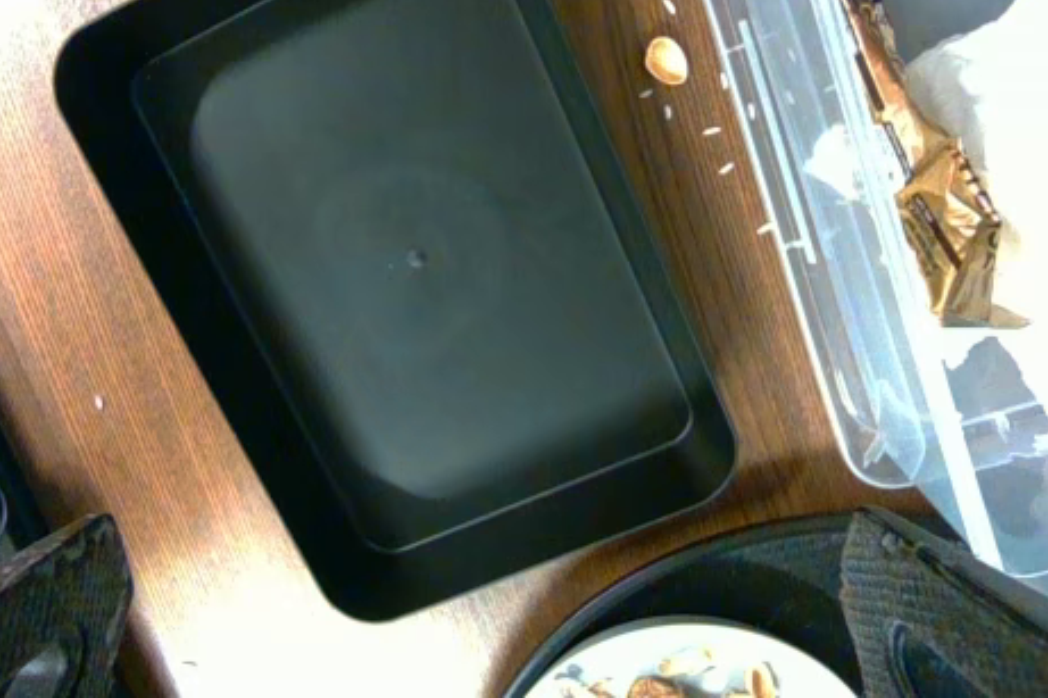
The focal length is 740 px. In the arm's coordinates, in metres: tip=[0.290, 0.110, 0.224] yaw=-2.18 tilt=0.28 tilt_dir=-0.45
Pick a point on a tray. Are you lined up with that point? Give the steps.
Tray: pixel (330, 110)
Where the gripper would land: (512, 273)
Gap right in the picture ≈ -0.079 m
Gap up in the picture ≈ 0.069 m
Picture right, in the arm's axes = (cos(yaw), sin(yaw)) = (cos(-2.18), sin(-2.18)) = (-0.572, -0.820)
Picture up, in the arm's axes = (-sin(yaw), cos(yaw)) = (0.820, -0.572)
Move = gap right * picture right + gap up * picture up = -0.079 * (-0.572, -0.820) + 0.069 * (0.820, -0.572) = (0.102, 0.025) m
Goal = tip + move = (0.290, 0.110) + (0.102, 0.025) = (0.392, 0.135) m
Length of the move = sqrt(0.102^2 + 0.025^2) = 0.105 m
Lined up (within 0.02 m)? 0.105 >= 0.02, so no
